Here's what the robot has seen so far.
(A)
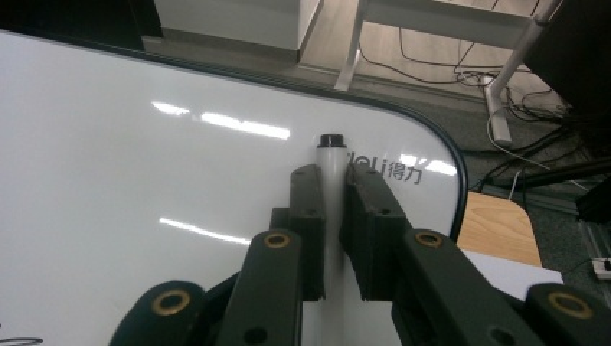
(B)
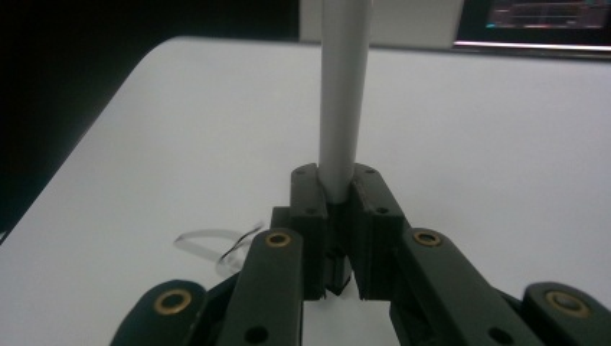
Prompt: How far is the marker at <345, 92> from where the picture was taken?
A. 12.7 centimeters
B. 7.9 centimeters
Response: B

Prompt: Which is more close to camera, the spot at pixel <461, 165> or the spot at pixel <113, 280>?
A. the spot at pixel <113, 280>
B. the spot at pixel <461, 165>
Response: B

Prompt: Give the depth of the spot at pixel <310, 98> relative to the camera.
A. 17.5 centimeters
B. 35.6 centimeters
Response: A

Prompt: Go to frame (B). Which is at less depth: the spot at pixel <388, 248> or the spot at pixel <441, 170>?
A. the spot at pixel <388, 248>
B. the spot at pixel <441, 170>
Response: A

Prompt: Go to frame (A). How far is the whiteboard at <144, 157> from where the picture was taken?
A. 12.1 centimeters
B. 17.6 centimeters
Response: A

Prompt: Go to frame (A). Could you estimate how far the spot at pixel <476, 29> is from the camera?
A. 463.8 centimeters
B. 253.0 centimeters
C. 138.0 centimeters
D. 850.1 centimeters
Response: C

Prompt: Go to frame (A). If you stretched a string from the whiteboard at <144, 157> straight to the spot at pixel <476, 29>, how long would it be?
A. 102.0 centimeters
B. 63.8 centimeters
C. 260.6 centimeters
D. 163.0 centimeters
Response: D

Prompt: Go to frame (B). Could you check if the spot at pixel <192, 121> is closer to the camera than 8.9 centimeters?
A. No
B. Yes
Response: A

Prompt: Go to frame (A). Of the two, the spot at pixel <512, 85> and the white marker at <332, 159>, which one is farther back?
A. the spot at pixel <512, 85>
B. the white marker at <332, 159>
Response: A

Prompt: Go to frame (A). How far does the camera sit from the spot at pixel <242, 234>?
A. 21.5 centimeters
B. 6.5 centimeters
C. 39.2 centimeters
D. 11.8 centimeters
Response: D

